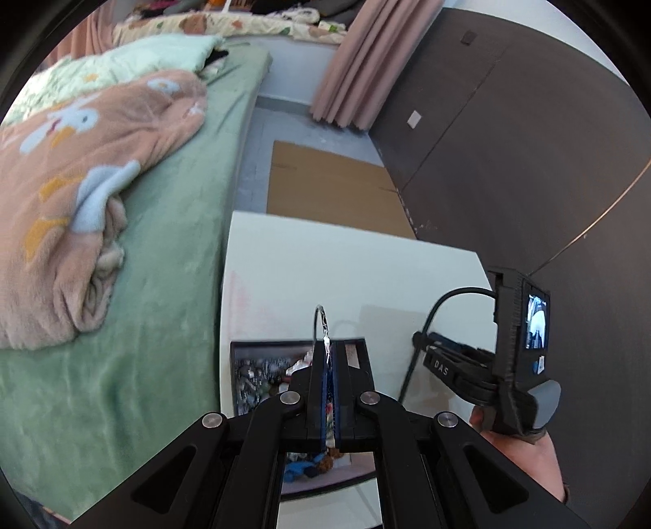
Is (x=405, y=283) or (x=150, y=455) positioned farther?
(x=405, y=283)

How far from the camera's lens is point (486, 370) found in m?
0.16

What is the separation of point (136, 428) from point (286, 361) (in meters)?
0.15

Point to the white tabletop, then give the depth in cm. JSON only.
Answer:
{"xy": [325, 260], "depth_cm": 29.6}

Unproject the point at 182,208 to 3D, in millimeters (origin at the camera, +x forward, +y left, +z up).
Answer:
(261, 178, 91)

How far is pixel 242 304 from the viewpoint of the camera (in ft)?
0.76

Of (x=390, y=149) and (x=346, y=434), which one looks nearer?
(x=346, y=434)

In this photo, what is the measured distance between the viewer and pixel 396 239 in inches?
14.25

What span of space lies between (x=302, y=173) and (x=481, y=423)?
1138 millimetres

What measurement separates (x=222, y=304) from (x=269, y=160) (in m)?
1.03

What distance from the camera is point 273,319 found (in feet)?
0.78

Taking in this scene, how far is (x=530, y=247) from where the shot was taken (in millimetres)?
578

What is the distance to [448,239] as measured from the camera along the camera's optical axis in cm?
92.5

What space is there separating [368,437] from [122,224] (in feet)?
1.00

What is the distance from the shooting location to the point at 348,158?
1.29m

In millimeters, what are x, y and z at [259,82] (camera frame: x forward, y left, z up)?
(625, 232, 679)

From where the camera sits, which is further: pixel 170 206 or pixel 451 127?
pixel 451 127

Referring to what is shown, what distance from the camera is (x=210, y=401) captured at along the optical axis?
0.607 ft

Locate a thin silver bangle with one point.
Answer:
[320,324]
